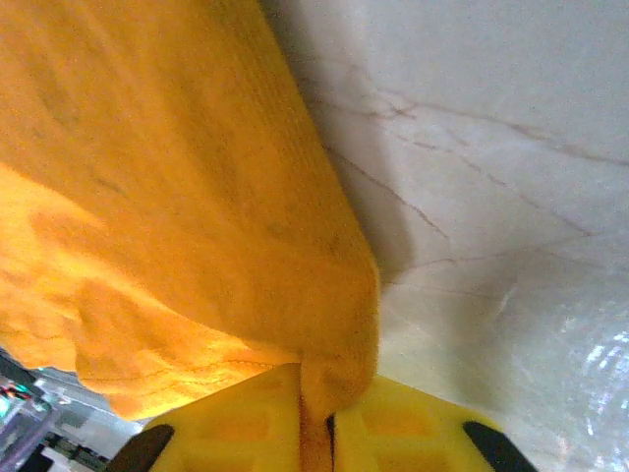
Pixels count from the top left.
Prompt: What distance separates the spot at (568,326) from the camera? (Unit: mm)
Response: The spot at (568,326) appears at a camera distance of 61 mm.

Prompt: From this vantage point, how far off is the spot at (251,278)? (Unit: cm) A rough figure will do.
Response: Looking through the camera, the spot at (251,278) is about 8 cm away.

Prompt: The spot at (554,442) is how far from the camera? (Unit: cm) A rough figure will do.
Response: In this image, the depth of the spot at (554,442) is roughly 9 cm.

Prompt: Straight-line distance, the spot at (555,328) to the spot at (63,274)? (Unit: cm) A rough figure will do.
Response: The actual distance between the spot at (555,328) and the spot at (63,274) is close to 14 cm.

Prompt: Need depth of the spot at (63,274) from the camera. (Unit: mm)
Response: In this image, the depth of the spot at (63,274) is roughly 129 mm.

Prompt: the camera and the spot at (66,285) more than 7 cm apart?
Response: yep

